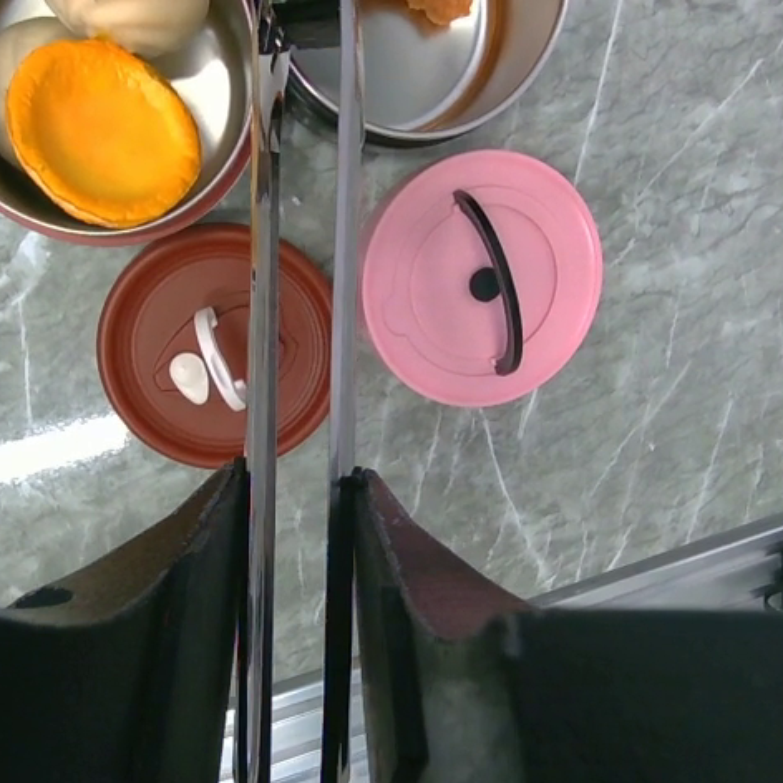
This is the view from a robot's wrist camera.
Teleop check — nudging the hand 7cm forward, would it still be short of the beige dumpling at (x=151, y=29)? Yes
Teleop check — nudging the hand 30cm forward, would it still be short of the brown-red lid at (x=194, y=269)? No
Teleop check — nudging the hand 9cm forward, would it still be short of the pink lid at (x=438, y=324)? Yes
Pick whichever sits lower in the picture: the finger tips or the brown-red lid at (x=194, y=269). The finger tips
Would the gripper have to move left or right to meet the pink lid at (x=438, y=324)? Right
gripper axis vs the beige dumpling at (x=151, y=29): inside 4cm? No
